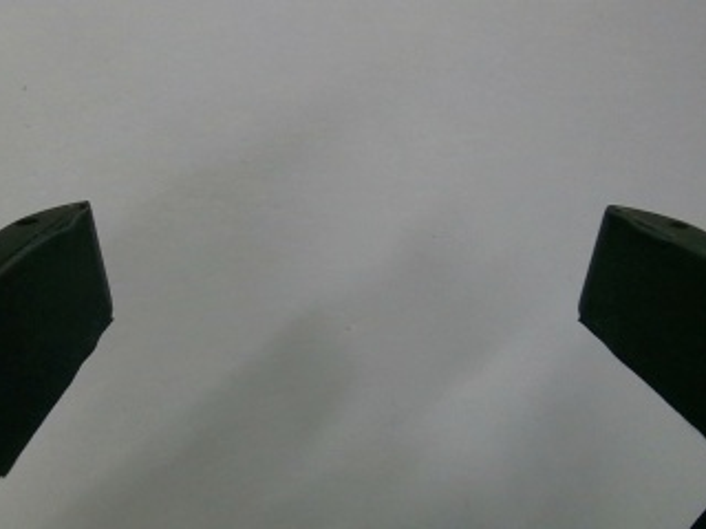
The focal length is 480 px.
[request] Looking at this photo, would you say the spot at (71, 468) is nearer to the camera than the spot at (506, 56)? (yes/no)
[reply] Yes.
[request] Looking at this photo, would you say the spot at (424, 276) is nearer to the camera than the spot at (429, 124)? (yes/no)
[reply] Yes.
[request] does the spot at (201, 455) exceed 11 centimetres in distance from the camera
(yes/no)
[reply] Yes.
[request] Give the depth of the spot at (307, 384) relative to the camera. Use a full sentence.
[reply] The z-distance from the camera to the spot at (307, 384) is 14.5 centimetres.
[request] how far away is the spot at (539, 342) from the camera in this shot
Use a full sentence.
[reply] From the lens, the spot at (539, 342) is about 15.5 centimetres away.
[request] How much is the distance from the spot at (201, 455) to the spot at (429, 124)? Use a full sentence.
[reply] Measured in 3D, the distance from the spot at (201, 455) to the spot at (429, 124) is 14.1 centimetres.
